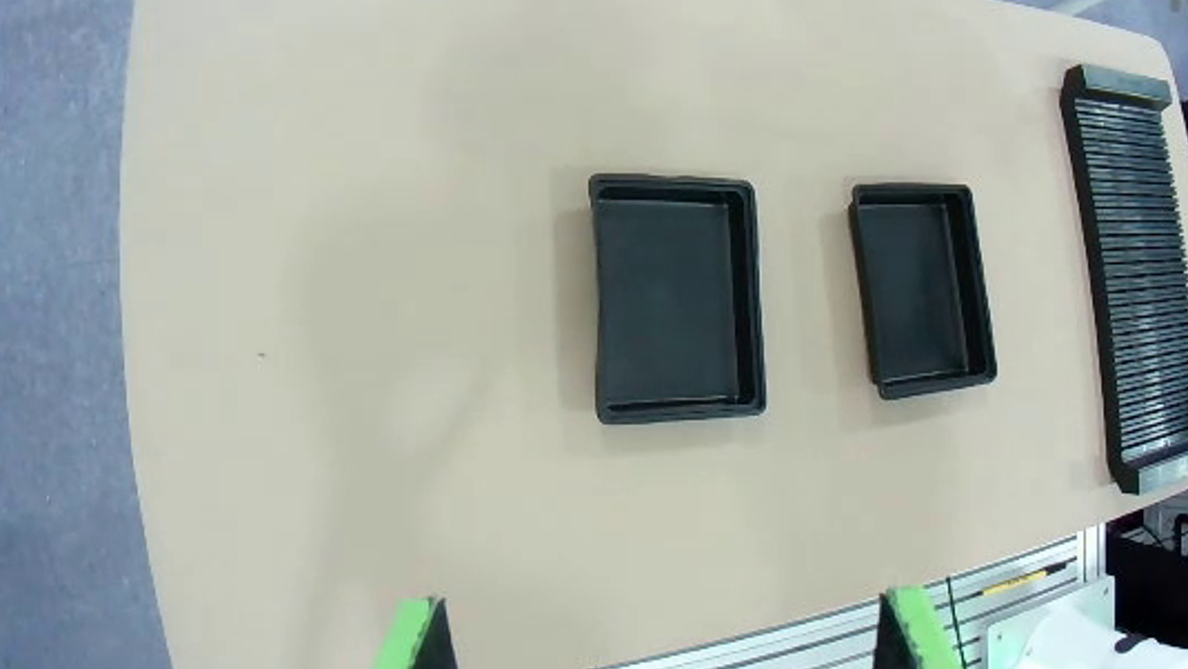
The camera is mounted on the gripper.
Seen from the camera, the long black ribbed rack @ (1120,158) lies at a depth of 80.3 centimeters.
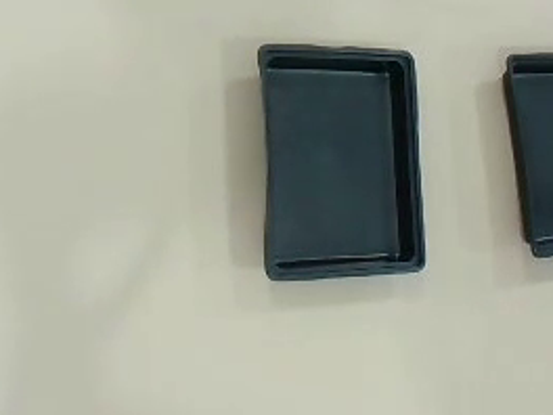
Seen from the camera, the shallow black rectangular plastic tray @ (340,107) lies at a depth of 64.5 centimeters.
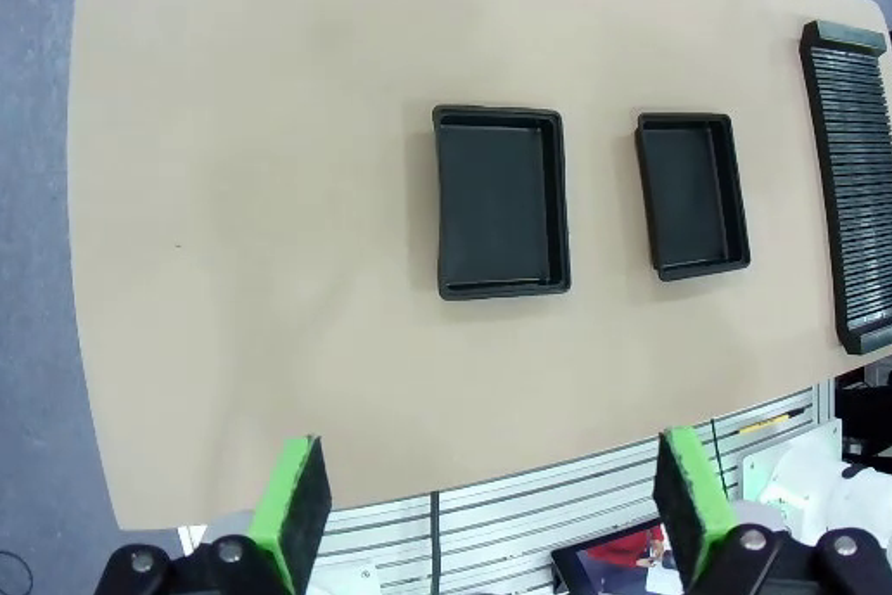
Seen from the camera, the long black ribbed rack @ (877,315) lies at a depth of 80.6 centimeters.
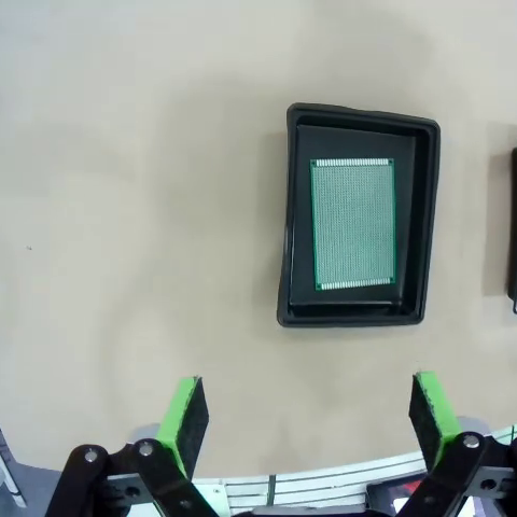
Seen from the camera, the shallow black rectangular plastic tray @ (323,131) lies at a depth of 33.6 centimeters.
